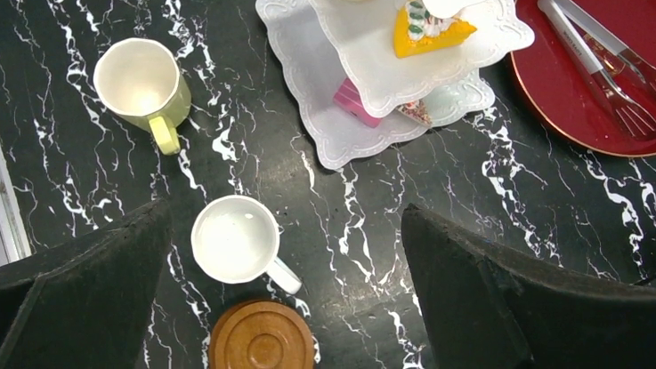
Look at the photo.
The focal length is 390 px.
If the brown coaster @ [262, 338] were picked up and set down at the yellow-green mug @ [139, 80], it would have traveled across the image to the left.
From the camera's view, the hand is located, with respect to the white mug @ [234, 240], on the right.
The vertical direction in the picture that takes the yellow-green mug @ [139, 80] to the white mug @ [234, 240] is down.
